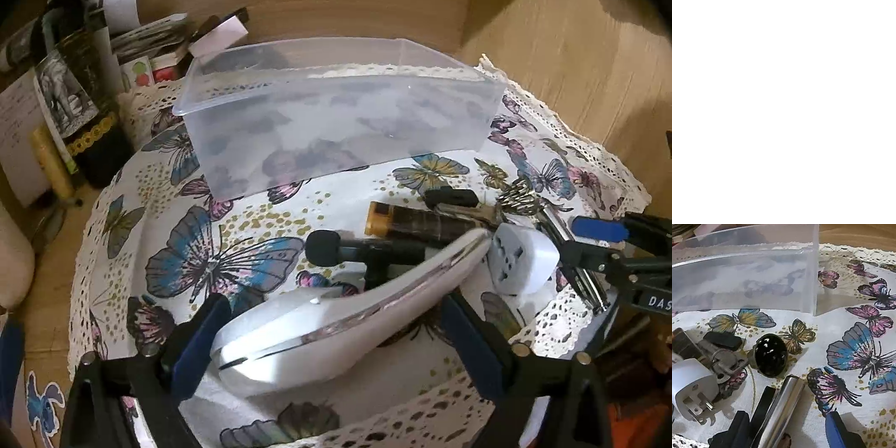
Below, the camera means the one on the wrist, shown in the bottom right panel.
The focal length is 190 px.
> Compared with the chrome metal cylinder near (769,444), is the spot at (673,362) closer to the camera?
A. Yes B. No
B. No
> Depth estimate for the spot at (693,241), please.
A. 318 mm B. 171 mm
A. 318 mm
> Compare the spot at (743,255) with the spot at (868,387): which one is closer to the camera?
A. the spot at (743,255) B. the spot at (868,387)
B. the spot at (868,387)
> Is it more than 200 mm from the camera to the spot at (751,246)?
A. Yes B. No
A. Yes
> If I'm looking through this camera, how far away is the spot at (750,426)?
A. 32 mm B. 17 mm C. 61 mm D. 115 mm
D. 115 mm
